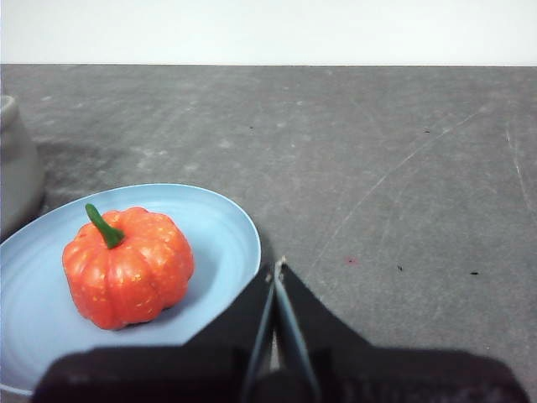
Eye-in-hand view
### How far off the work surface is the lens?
~21.3 centimeters

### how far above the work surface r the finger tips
~11.4 centimeters

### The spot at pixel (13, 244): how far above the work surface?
~2.3 centimeters

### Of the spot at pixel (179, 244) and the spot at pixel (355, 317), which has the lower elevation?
the spot at pixel (355, 317)

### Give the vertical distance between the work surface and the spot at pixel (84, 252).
~5.7 centimeters

